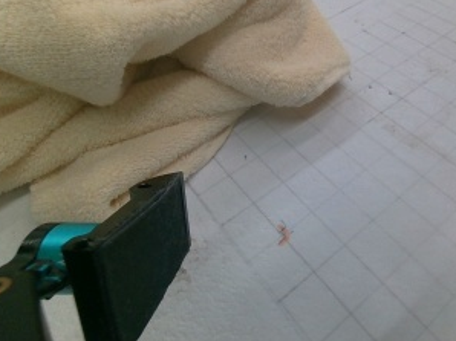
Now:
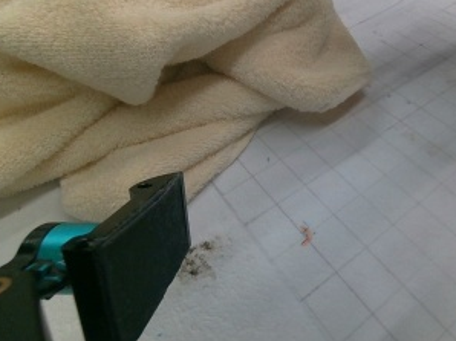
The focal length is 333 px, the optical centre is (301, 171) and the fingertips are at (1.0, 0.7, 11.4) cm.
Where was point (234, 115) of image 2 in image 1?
[208, 113]
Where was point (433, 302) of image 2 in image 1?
[413, 299]
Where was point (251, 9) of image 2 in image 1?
[219, 2]
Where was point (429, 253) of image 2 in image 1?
[409, 248]
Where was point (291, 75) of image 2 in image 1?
[264, 69]
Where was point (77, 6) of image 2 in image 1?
[29, 3]
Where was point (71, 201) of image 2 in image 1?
[38, 207]
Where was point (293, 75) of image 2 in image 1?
[266, 69]
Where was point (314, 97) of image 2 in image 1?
[289, 91]
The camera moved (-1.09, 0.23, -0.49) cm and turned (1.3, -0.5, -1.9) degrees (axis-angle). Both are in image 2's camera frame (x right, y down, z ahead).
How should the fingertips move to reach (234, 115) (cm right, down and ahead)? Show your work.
In image 1: (208, 113)
Lens distortion: small
Without the rotation = (208, 113) rotated by (-1.3, 0.5, 1.9) degrees = (213, 118)
Disparity in x = 213 - 234 = -21 px
Pixels from centre = 213 - 301 = -88 px
Depth = (focal length * move right - pixels from centre * move ahead) / disparity = (333 * (-1.09) - (-88) * (-0.49)) / (-21) = (-362.97 - 43.12) / (-21) = -406.09 / (-21) = 19.3 cm
Right of the camera = (x - centre x) * depth / focal length = (234 - 301) * 19.3 / 333 = -3.9 cm
Down from the camera = (y - centre y) * depth / focal length = (115 - 171) * 19.3 / 333 = -3.2 cm
From the fingertips = (right, down, depth) - fingertips = (-3.9, -3.2, 19.3) - (1.0, 0.7, 11.4) = (-4.9, -3.9, 7.9) cm
Would the fingertips close on that exact spot? no
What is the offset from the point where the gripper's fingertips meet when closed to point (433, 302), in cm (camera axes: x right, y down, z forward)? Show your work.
In image 1: (413, 299)
Lens distortion: small
Without the rotation = (413, 299) rotated by (-1.3, 0.5, 1.9) degrees = (413, 312)
Disparity in x = 413 - 433 = -20 px
Pixels from centre = 413 - 301 = 112 px
Depth = (focal length * move right - pixels from centre * move ahead) / disparity = (333 * (-1.09) - 112 * (-0.49)) / (-20) = (-362.97 - (-54.88)) / (-20) = -308.09 / (-20) = 15.4 cm
Right of the camera = (x - centre x) * depth / focal length = (433 - 301) * 15.4 / 333 = 6.1 cm
Down from the camera = (y - centre y) * depth / focal length = (302 - 171) * 15.4 / 333 = 6.1 cm
From the fingertips = (right, down, depth) - fingertips = (6.1, 6.1, 15.4) - (1.0, 0.7, 11.4) = (5.1, 5.4, 4.0) cm
Would the fingertips close on that exact spot? no
